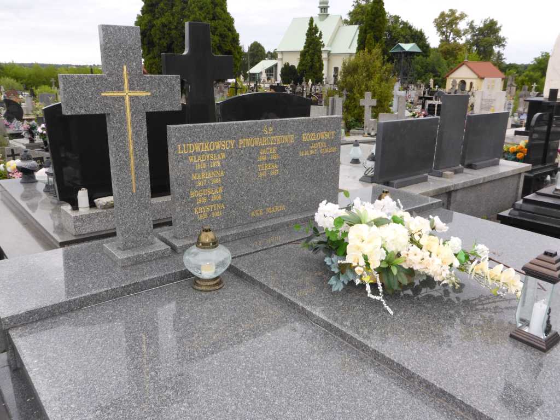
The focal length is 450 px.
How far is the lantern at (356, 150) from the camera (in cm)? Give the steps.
Edge pixels: (356, 139), (355, 164)
Actual size ≈ 28.6 cm
Size in the image = sqrt((356 - 355)^2 + (164 - 139)^2) = 25 px
Depth = focal length * actual size / size in the image = 450 * 28.6 / 25 = 514.8 cm
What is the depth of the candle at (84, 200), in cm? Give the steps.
Edge pixels: (82, 188), (84, 210)
Actual size ≈ 15.5 cm
Size in the image = sqrt((84 - 82)^2 + (210 - 188)^2) = 22 px
Depth = focal length * actual size / size in the image = 450 * 15.5 / 22 = 317.0 cm
